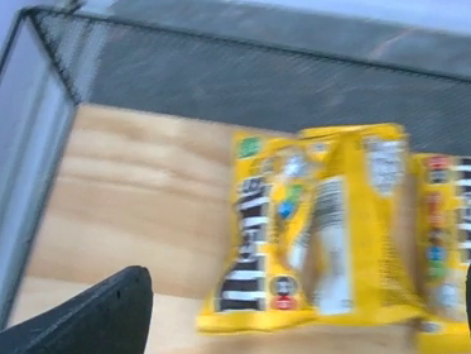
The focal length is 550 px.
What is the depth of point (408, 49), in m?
0.596
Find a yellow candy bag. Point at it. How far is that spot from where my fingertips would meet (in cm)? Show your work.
Where the fingertips would meet: pixel (305, 275), depth ≈ 14.9 cm
Yellow candy bag: pixel (462, 182), depth ≈ 32.7 cm
Forward = object depth - fingertip depth = 32.7 - 14.9 = 17.8 cm
Right of the fingertips ≈ 9.2 cm
Down from the fingertips ≈ -3.3 cm
Distance = √(forward² + right² + down²) = √(17.8² + 9.2² + (-3.3)²) = 20.3 cm
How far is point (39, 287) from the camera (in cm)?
30.7
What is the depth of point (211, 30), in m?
0.581
